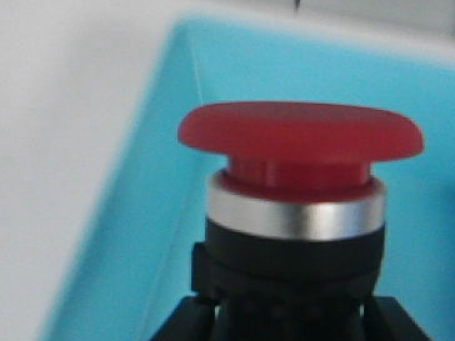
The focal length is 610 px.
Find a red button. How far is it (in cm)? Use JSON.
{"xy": [294, 148], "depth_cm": 8.2}
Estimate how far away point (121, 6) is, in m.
0.415
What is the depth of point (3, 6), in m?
0.407
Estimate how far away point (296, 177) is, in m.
0.088
